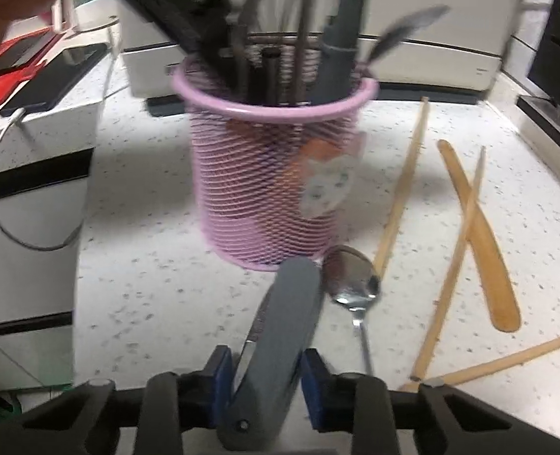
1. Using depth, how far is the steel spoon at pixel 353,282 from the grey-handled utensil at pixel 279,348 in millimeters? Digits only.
62
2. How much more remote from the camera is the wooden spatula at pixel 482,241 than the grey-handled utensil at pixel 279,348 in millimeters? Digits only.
73
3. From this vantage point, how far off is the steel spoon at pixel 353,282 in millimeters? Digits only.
197
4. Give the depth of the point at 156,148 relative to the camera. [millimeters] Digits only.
273
